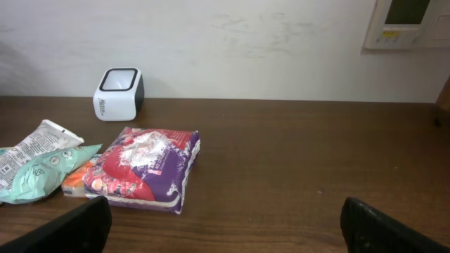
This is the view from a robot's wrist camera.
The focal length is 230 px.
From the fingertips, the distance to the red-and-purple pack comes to 208 mm.
